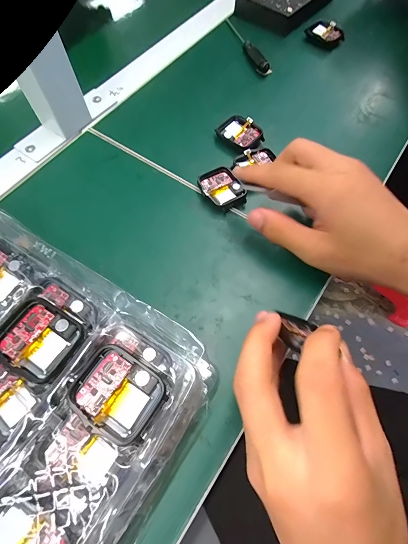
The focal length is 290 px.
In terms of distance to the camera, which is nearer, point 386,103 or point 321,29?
point 386,103

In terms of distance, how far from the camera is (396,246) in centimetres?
20.5

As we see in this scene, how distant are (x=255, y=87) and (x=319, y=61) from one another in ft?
0.339

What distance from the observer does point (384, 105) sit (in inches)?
13.68

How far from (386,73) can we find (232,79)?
7.74 inches

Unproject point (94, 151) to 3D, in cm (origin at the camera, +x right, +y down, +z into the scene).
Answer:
(-11.7, -12.9, 31.4)

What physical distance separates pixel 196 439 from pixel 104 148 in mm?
291

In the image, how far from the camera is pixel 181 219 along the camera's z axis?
0.908 ft

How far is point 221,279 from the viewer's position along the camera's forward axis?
250mm

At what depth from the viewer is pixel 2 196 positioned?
0.288 meters

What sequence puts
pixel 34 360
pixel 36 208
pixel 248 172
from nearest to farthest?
pixel 34 360 < pixel 248 172 < pixel 36 208

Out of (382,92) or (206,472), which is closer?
(206,472)

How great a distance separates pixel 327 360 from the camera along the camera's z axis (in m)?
0.142

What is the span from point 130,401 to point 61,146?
0.283m

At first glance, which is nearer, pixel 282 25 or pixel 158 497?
pixel 158 497

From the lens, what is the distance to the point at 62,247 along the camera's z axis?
0.843ft

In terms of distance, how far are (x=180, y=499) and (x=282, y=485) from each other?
0.300ft

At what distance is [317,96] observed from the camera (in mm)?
387

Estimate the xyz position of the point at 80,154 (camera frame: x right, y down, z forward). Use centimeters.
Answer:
(-13.1, -12.5, 31.2)

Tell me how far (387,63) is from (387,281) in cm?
32.8

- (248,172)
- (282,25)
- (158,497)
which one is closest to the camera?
(158,497)

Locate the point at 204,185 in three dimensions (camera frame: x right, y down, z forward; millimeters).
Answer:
(0, -83, 285)

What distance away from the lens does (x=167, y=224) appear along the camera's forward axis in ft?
0.900
